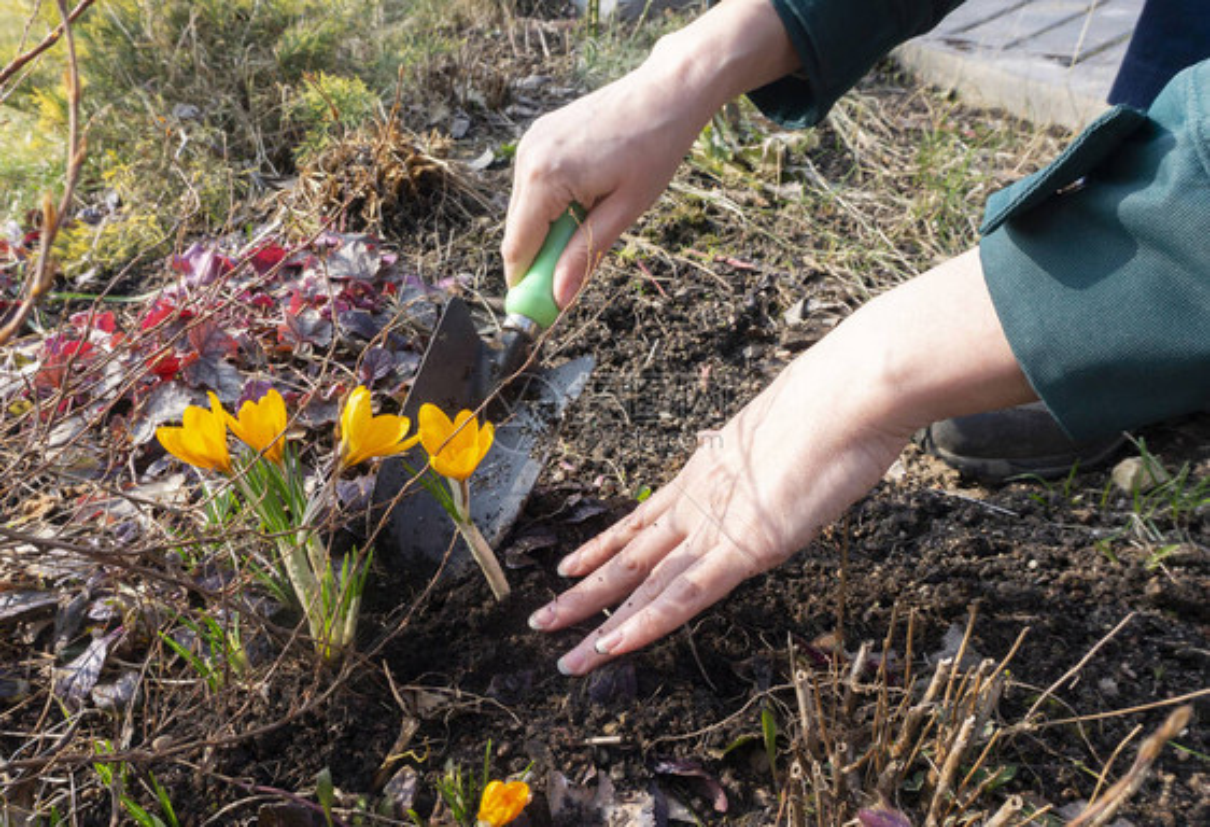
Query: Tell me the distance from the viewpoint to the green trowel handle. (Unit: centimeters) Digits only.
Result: 56.6
